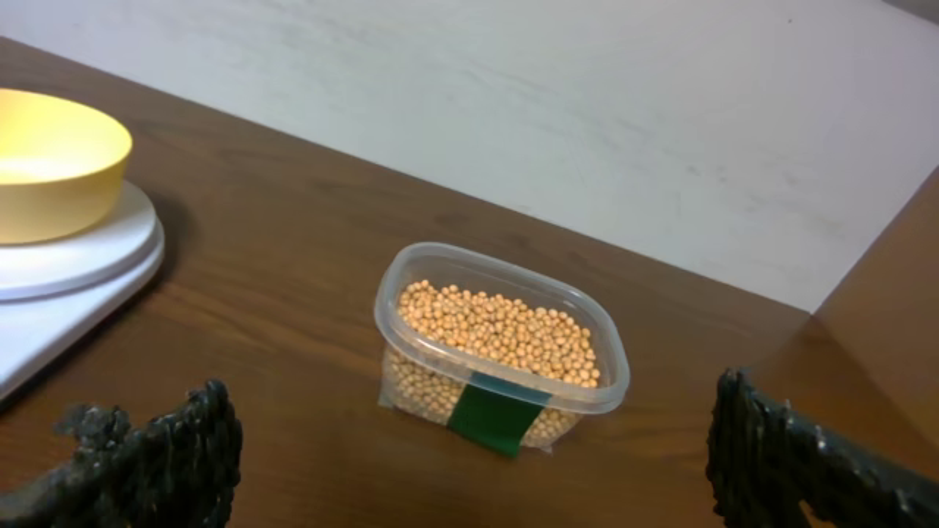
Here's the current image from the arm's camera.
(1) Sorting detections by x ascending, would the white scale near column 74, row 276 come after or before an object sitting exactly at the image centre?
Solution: Before
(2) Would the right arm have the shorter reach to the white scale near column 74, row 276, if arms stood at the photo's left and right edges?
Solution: No
